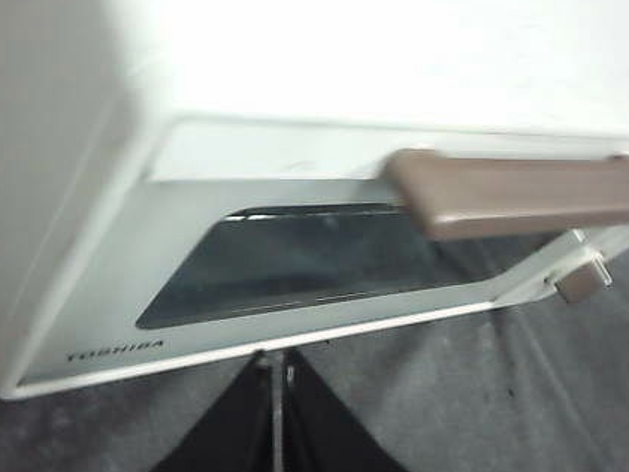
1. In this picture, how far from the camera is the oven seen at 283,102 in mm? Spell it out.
One hundred fifty-seven millimetres.
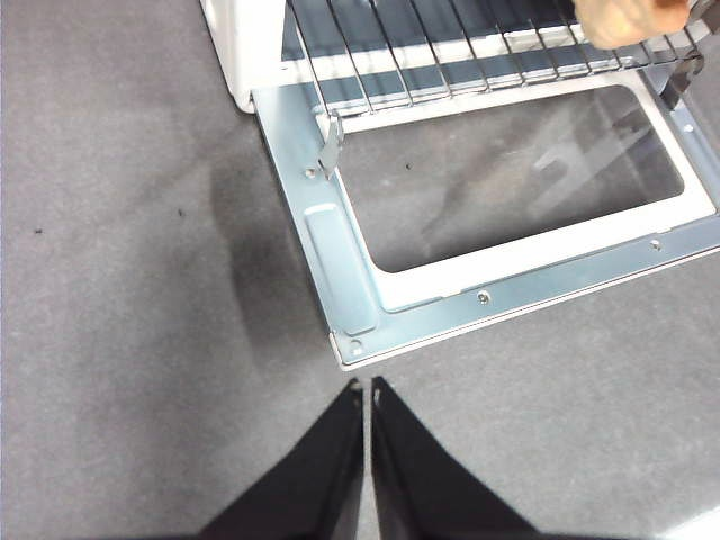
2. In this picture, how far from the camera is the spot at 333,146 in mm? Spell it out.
Two hundred fifty-eight millimetres.
